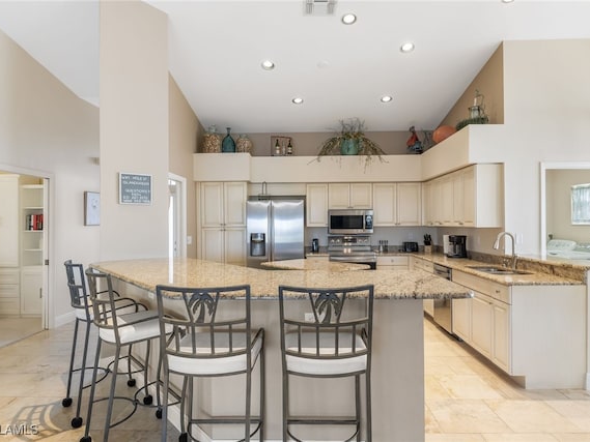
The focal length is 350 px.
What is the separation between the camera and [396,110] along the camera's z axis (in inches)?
208

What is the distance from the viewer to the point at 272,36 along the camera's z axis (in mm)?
3852

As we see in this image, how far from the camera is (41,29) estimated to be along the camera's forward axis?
149 inches

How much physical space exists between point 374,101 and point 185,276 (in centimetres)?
401

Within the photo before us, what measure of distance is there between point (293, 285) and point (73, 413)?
207cm

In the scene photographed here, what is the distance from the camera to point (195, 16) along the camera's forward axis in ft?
11.7

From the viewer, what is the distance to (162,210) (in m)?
3.52

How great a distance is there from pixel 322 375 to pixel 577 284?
2504 mm

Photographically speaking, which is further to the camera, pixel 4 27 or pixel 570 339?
pixel 4 27

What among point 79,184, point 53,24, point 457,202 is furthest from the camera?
point 79,184

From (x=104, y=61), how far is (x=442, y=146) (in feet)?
13.1

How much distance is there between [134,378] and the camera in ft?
10.3

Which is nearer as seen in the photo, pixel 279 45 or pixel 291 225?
pixel 279 45

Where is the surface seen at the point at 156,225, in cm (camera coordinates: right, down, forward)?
(-138, 4, 348)

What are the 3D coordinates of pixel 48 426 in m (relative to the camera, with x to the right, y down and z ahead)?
(-1.71, 1.43, 2.43)

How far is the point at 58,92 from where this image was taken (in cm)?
482

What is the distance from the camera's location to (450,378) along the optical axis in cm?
310

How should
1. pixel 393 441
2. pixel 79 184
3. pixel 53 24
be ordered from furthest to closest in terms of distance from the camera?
pixel 79 184
pixel 53 24
pixel 393 441

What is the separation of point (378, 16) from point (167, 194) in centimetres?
285

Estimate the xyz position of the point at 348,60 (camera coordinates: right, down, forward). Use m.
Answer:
(0.66, -1.95, 4.22)

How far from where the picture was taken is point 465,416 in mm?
2495

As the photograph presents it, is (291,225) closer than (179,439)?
No

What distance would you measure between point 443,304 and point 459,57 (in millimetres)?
3018
